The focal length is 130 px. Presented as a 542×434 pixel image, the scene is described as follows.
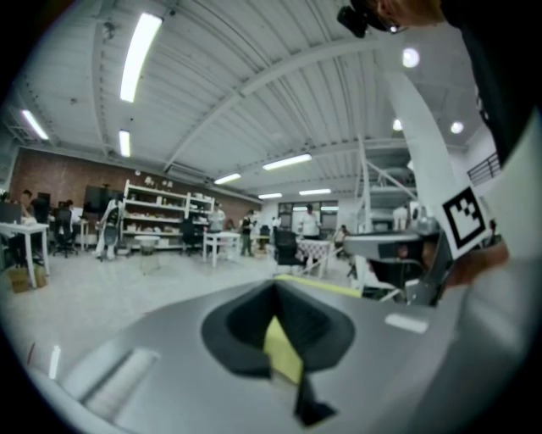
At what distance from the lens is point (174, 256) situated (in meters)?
2.94

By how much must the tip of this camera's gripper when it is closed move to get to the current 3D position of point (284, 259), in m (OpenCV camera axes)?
(0.214, 0.709, 2.151)

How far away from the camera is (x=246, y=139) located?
7.957 ft

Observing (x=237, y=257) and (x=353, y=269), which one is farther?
(x=237, y=257)

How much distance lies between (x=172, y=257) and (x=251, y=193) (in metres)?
4.14

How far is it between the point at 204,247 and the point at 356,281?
3277 mm

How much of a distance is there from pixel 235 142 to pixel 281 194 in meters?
3.19

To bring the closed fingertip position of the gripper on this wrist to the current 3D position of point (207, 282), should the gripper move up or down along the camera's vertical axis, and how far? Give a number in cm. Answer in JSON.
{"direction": "down", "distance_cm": 106.5}

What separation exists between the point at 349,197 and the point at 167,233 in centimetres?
667.8

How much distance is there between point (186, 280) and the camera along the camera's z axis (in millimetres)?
1855

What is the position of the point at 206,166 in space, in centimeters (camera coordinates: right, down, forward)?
(-211.9, -166.8, 368.3)

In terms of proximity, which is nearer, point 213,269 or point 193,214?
point 213,269

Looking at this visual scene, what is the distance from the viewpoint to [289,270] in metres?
2.86

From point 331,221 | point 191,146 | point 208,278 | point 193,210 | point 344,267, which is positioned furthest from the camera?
point 331,221

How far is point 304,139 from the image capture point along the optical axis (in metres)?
2.31

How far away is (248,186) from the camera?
5.76 m

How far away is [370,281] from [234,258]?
3.37 m

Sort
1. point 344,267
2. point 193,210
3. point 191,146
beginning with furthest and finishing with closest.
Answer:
point 193,210 > point 344,267 > point 191,146

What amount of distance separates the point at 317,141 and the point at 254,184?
3.51m

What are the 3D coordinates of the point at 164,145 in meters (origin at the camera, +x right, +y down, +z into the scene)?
(-2.618, -1.782, 2.314)

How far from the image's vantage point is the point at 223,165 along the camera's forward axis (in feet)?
12.08

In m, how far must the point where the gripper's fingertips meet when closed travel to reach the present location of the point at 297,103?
2.25

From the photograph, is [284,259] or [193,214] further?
[193,214]

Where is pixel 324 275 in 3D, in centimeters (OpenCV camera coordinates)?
(116.5, 125.7, 256.1)

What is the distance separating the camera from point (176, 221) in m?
3.48

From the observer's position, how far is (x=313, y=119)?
177.6 cm

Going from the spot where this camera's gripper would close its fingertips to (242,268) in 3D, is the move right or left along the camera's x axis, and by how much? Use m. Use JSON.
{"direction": "left", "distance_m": 0.705}
